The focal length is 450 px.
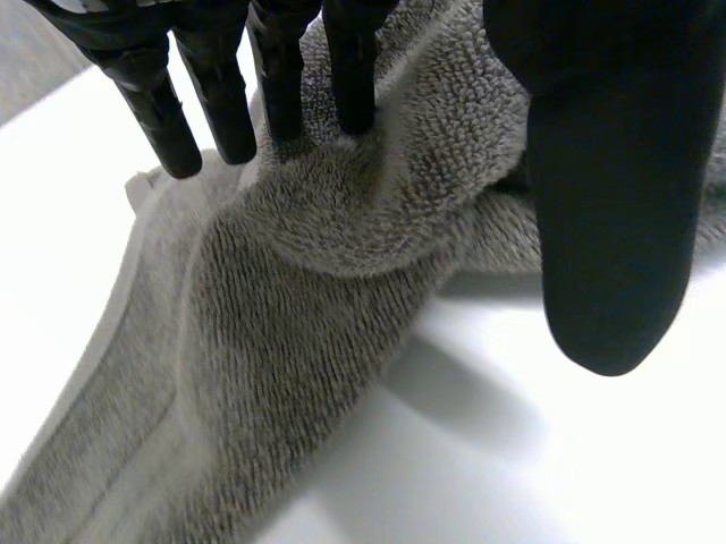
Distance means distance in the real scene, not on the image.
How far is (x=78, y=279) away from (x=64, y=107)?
1.277 ft

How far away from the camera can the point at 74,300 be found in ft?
1.037

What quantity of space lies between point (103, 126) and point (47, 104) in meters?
0.204

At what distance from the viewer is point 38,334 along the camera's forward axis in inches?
12.11

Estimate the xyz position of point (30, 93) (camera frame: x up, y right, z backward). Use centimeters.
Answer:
(25.9, -47.4, -62.6)

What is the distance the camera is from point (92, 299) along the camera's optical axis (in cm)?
31.0

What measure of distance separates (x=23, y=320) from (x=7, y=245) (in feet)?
0.392

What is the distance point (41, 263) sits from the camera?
1.181 feet

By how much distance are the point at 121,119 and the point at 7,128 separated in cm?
24.5

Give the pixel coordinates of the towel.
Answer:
(283, 317)

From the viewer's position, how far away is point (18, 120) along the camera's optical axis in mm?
610

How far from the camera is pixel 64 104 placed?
593mm

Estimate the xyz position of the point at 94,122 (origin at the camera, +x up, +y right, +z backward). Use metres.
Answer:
(0.178, -0.313, -0.513)

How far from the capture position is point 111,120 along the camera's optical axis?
501 millimetres

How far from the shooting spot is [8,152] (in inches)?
21.43
